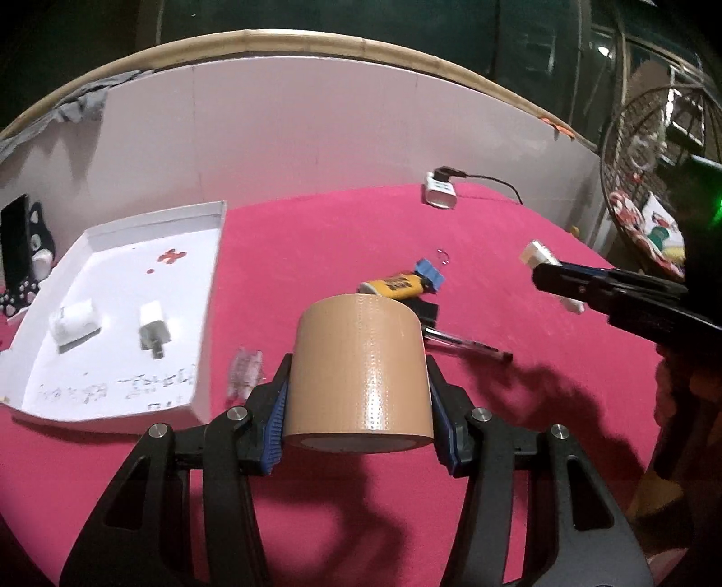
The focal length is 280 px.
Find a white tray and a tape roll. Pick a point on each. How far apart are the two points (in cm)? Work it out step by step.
White tray: at (149, 394), depth ≈ 15.7 cm
Tape roll: at (359, 394), depth ≈ 7.2 cm
Gap in the image plane ≈ 16.6 cm
Depth gap = 15.7 − 7.2 = 8.5 cm
Distance = √(gap in the image plane² + depth gap²) = √(16.6² + 8.5²) = 18.6 cm
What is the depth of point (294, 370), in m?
0.09
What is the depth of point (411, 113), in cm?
44.7
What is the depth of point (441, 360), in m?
0.21
